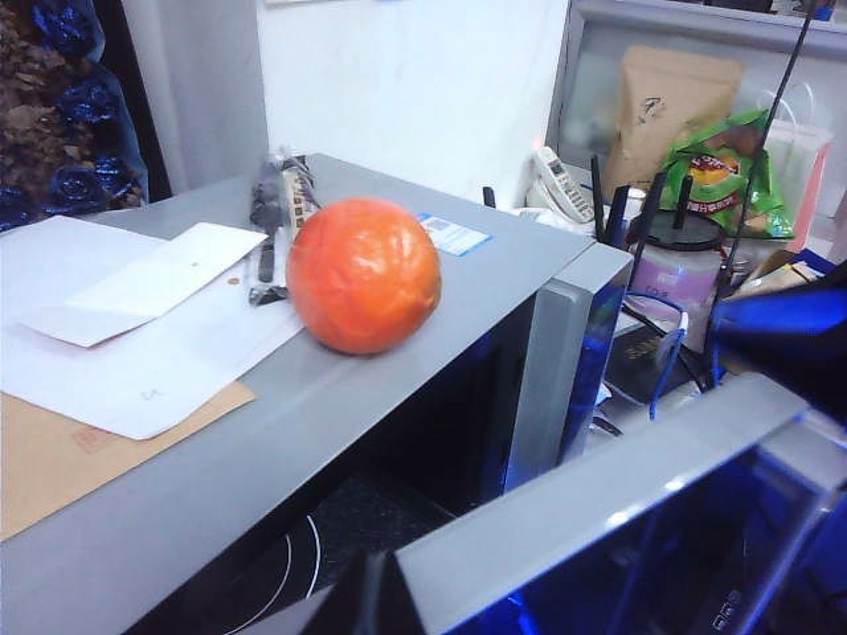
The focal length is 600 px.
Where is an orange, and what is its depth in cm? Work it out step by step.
Location: (364, 275)
Opposite edges: (329, 207), (397, 342)
Apparent span = √((397 − 329)² + (342 − 207)²) = 151 px
Physical span ≈ 7.2 cm
Distance from the camera = focal length × physical span ÷ apparent span = 600 × 7.2 ÷ 151 = 28.6 cm
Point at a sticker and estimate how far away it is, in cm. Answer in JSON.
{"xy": [453, 234], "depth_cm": 43.9}
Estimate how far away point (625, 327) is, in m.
0.788
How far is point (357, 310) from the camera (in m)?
0.274
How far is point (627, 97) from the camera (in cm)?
105.4
